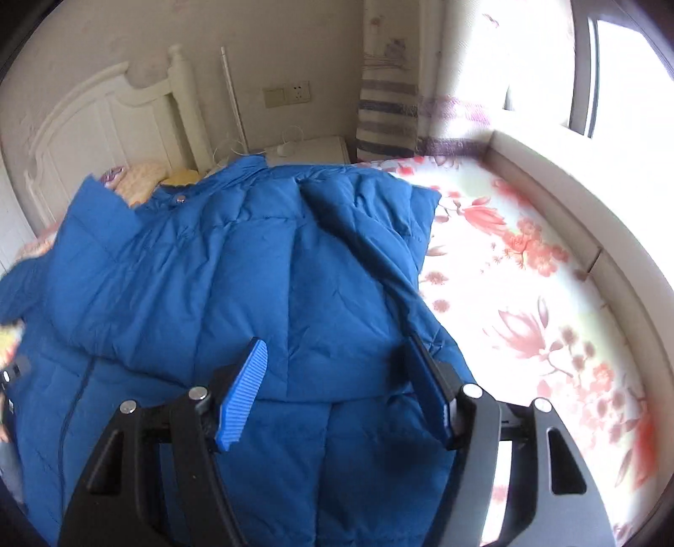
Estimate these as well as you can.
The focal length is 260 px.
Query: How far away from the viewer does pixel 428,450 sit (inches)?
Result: Roughly 3.5 in
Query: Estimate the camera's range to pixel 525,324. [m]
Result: Roughly 0.143 m
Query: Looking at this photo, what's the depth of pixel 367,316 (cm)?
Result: Roughly 12.8 cm
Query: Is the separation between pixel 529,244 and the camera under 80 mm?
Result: Nope
